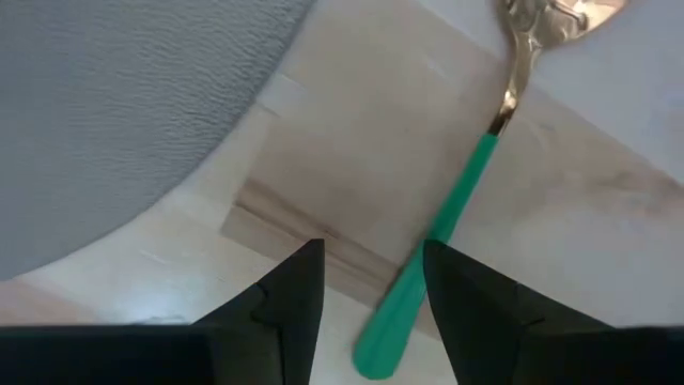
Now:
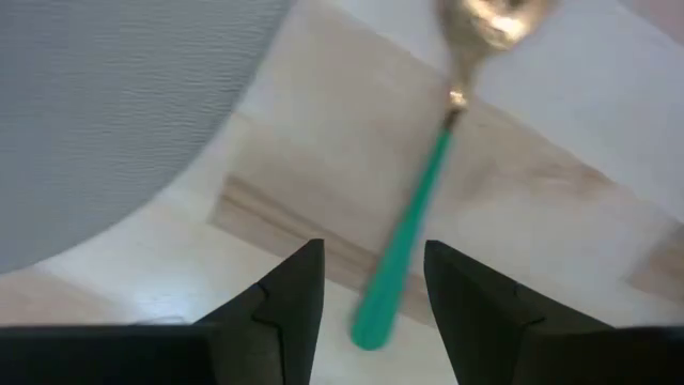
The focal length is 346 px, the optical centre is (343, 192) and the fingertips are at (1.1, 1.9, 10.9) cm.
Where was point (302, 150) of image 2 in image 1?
[330, 150]
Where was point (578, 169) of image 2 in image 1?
[656, 180]
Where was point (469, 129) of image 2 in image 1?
[529, 130]
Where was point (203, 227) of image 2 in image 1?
[213, 236]
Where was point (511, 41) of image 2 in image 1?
[585, 28]
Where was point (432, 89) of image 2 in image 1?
[487, 82]
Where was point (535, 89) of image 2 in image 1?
[608, 87]
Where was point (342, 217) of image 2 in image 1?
[367, 226]
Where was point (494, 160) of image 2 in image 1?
[553, 169]
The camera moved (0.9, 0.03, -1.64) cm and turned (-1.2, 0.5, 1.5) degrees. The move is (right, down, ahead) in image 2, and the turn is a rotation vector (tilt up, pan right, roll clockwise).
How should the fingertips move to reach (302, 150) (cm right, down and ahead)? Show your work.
In image 1: (330, 150)
Lens distortion: small
With the camera's turn undone = (330, 150) rotated by (1.2, -0.5, -1.5) degrees = (326, 143)
Parallax in x = 326 - 302 = 24 px
Pixels from centre = 326 - 343 = -17 px
Depth = (focal length * move right - pixels from centre * move ahead) / parallax = (346 * 0.9 - (-17) * (-1.64)) / 24 = (311.4 - 27.88) / 24 = 283.52 / 24 = 11.8 cm
Right of the camera = (x - centre x) * depth / focal length = (302 - 343) * 11.8 / 346 = -1.4 cm
Down from the camera = (y - centre y) * depth / focal length = (150 - 192) * 11.8 / 346 = -1.4 cm
From the fingertips = (right, down, depth) - fingertips = (-1.4, -1.4, 11.8) - (1.1, 1.9, 10.9) = (-2.5, -3.3, 0.9) cm
Between the fingers? no
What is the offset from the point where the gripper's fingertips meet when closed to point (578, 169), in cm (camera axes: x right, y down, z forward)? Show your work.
In image 1: (656, 180)
Lens distortion: small
With the camera's turn undone = (656, 180) rotated by (1.2, -0.5, -1.5) degrees = (650, 165)
Parallax in x = 650 - 578 = 72 px
Pixels from centre = 650 - 343 = 307 px
Depth = (focal length * move right - pixels from centre * move ahead) / parallax = (346 * 0.9 - 307 * (-1.64)) / 72 = (311.4 - (-503.48)) / 72 = 814.88 / 72 = 11.3 cm
Right of the camera = (x - centre x) * depth / focal length = (578 - 343) * 11.3 / 346 = 7.7 cm
Down from the camera = (y - centre y) * depth / focal length = (169 - 192) * 11.3 / 346 = -0.8 cm
From the fingertips = (right, down, depth) - fingertips = (7.7, -0.8, 11.3) - (1.1, 1.9, 10.9) = (6.6, -2.7, 0.4) cm
Between the fingers? no
